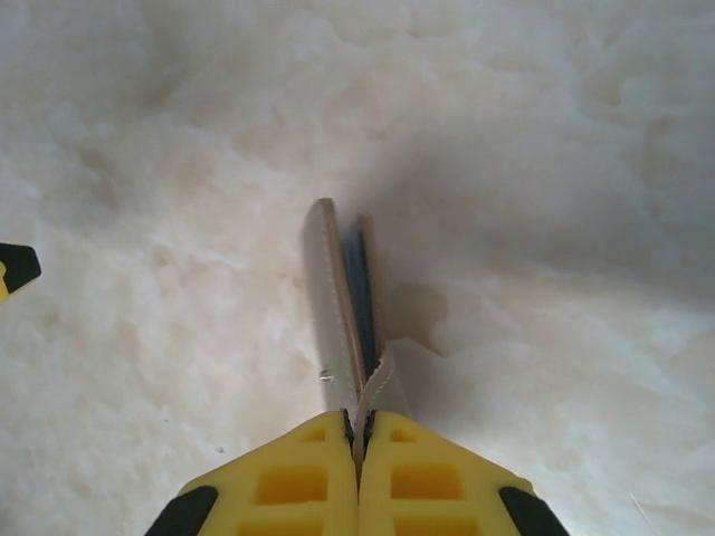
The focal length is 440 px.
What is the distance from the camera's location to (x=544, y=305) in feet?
0.528

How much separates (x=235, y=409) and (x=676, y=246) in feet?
0.667

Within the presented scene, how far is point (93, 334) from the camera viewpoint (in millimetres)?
277

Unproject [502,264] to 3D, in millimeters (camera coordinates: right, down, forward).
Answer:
(55, -3, 167)

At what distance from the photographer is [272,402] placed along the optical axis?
215 mm

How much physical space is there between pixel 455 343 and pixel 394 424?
0.098 m

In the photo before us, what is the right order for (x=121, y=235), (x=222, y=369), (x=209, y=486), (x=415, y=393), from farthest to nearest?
(x=121, y=235)
(x=222, y=369)
(x=415, y=393)
(x=209, y=486)

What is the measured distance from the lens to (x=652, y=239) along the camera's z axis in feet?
0.478

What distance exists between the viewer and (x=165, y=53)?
248 millimetres

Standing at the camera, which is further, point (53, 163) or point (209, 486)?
point (53, 163)

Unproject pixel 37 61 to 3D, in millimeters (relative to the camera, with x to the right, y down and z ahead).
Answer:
(-223, -147, 303)

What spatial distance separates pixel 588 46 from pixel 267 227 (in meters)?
0.152

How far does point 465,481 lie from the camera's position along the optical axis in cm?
6.5

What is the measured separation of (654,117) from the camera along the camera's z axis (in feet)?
0.477

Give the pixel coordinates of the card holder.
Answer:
(335, 290)

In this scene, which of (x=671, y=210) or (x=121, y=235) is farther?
(x=121, y=235)

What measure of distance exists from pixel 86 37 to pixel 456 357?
0.988ft

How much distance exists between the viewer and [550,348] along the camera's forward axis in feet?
0.526
